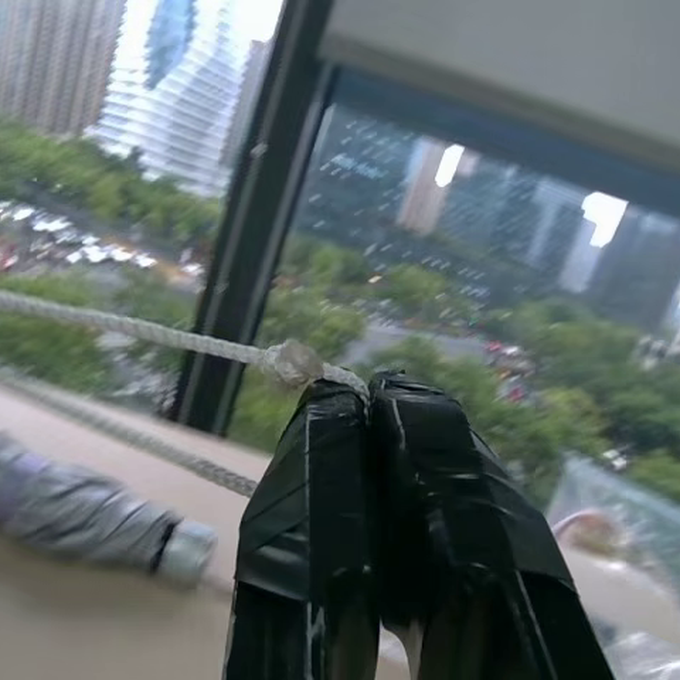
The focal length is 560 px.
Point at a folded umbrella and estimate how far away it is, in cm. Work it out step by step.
Position in the image: (26, 489)
Endpoints: (12, 538), (42, 457)
Apparent size = √((42 − 12)² + (538 − 457)²) = 86 px
True size ≈ 5.0 cm
Distance = focal length × true size ÷ apparent size = 560 × 5.0 ÷ 86 = 32.6 cm
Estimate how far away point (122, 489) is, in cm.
36.0
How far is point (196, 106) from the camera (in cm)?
89.6
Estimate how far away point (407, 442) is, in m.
0.068
